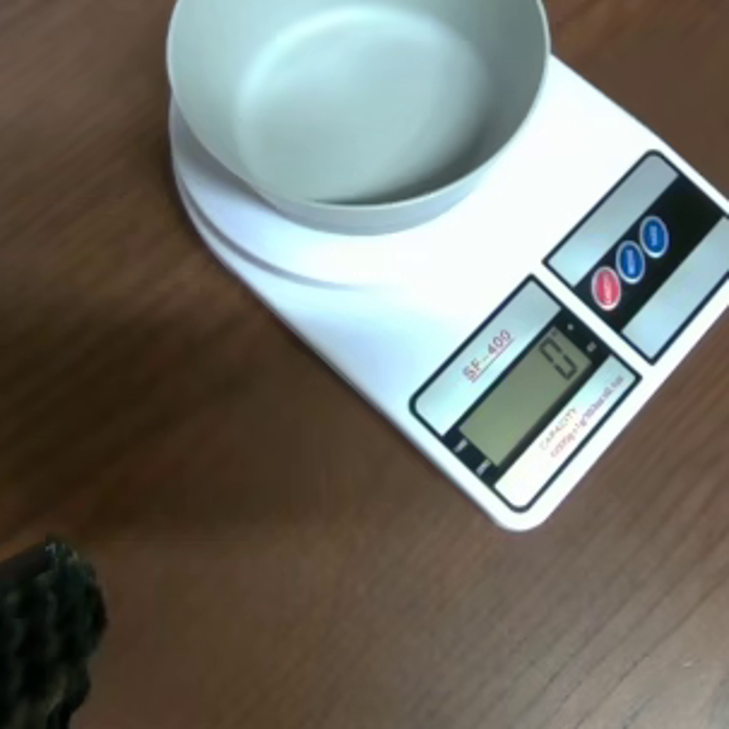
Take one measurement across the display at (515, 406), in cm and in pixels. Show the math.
True size ≈ 5.1 cm
Opposite edges: (479, 447), (573, 344)
Apparent size = √((573 - 479)² + (447 - 344)²) = 139 px
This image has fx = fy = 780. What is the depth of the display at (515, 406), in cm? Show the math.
Depth = focal length · true size / apparent size = 780 · 5.1 / 139 = 28.6 cm
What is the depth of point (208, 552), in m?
0.274
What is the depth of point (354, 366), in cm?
27.3
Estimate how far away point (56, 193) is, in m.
0.316
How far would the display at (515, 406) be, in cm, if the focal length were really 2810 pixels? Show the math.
Depth = focal length · true size / apparent size = 2810 · 5.1 / 139 = 103.1 cm
